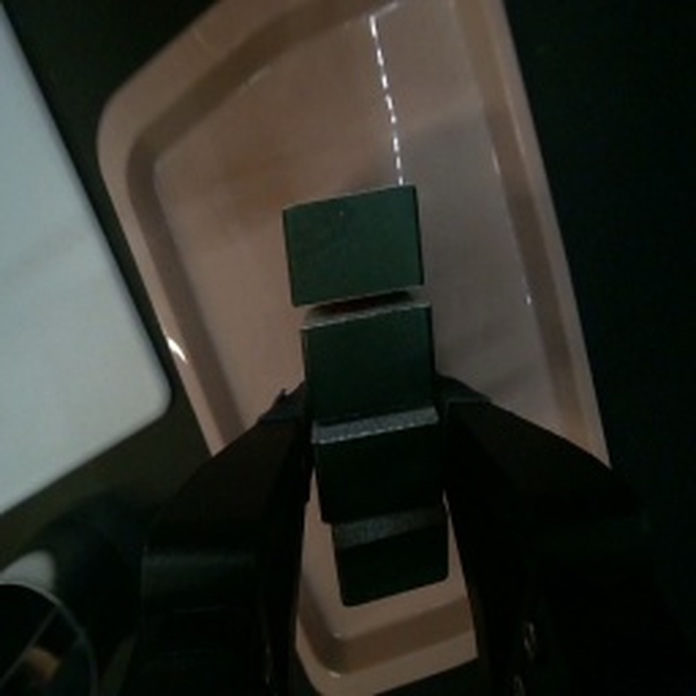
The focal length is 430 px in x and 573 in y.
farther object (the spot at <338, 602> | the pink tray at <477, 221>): The spot at <338, 602>
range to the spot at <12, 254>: 7 in
